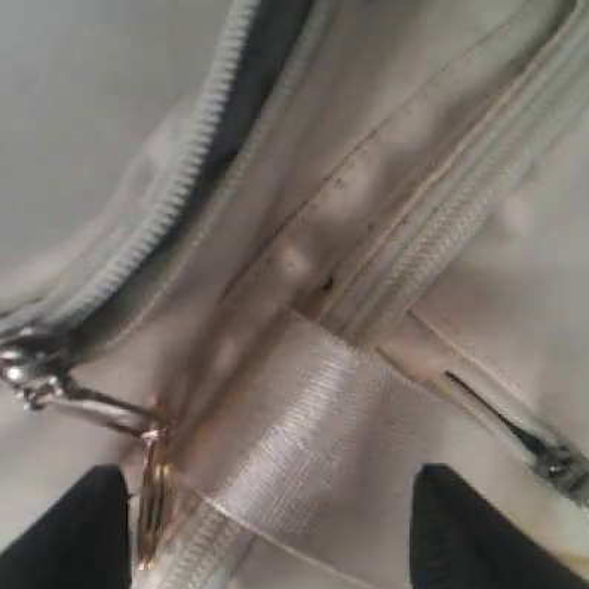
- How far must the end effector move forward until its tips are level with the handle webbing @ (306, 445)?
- About 1.7 centimetres along the axis.
